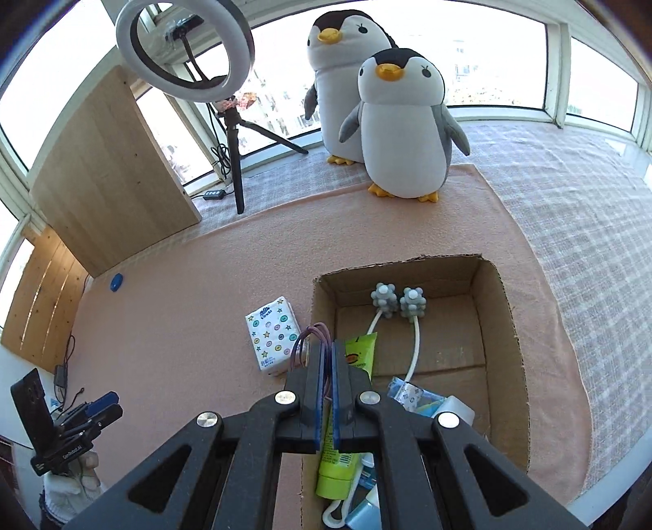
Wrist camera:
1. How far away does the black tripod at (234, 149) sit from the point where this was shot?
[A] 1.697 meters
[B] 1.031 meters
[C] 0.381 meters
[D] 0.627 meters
C
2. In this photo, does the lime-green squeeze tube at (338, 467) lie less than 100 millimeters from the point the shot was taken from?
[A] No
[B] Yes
A
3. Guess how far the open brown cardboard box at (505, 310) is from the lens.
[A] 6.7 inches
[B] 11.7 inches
A
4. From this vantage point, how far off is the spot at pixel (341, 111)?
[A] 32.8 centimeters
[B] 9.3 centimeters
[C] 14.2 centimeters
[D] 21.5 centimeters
A
